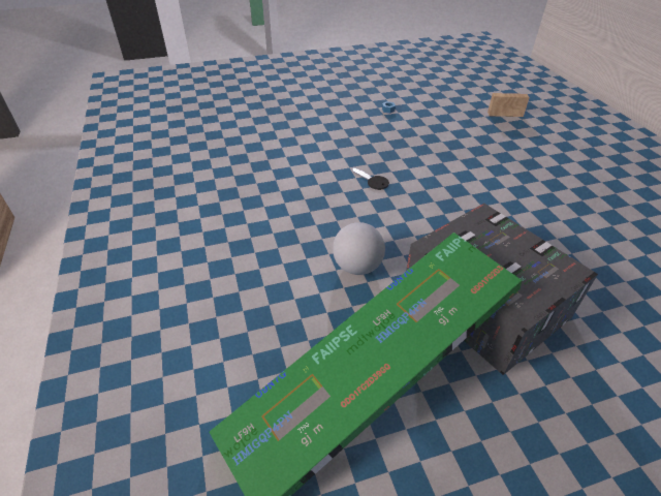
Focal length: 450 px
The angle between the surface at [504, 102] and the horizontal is 89 degrees.
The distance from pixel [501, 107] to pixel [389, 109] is 0.175 meters.
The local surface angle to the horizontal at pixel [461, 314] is 15 degrees.
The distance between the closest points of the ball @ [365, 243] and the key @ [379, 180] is 0.116 meters.
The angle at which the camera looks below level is 43 degrees.
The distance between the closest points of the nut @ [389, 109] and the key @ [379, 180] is 0.174 meters.
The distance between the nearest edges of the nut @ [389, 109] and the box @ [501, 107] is 0.149 meters.
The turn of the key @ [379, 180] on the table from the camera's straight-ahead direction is 63 degrees.
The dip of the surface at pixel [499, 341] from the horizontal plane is 90 degrees.
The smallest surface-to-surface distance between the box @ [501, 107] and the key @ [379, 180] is 0.253 meters.
